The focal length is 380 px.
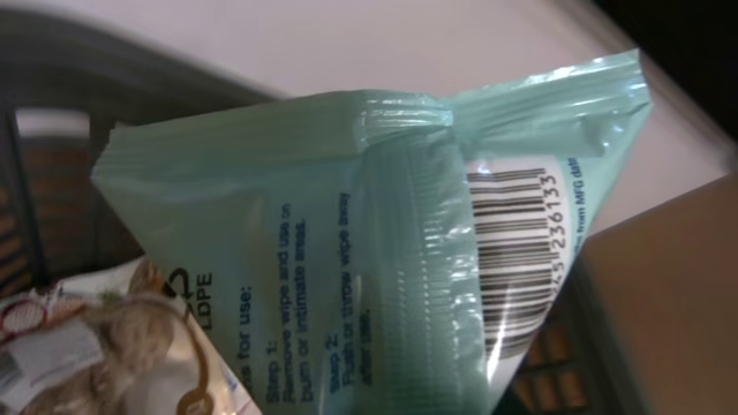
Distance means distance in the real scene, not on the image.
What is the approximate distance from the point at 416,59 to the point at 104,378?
1.128 feet

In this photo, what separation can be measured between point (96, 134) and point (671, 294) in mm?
875

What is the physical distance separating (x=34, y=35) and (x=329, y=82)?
0.814 ft

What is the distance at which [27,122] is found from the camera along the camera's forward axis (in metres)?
0.161

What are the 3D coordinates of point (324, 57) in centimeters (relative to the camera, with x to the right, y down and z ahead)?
(-4.3, -13.9, 34.4)

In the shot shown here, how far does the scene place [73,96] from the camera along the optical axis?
0.162 meters

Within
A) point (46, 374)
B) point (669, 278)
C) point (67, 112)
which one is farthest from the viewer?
point (669, 278)

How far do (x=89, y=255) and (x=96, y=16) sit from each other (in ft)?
0.588

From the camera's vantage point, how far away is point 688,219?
0.694 m

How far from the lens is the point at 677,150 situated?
23.08 inches

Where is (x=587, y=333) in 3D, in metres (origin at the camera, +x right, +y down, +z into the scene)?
(0.175, 0.102, 0.301)

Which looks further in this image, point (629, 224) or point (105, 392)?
point (629, 224)

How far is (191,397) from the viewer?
25.1 centimetres

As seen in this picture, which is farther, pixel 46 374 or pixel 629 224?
pixel 629 224

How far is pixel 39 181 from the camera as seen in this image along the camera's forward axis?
7.31 inches

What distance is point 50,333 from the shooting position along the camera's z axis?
8.03 inches

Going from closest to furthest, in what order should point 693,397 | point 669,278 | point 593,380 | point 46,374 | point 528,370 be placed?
point 46,374 < point 593,380 < point 528,370 < point 693,397 < point 669,278

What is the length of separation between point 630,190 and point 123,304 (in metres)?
0.779

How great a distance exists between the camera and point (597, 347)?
0.962 feet

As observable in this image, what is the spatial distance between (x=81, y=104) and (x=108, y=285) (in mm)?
130

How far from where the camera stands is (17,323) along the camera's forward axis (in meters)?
0.204

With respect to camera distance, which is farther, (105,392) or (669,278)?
(669,278)

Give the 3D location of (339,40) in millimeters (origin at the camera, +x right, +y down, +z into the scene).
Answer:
(-29, -149, 333)
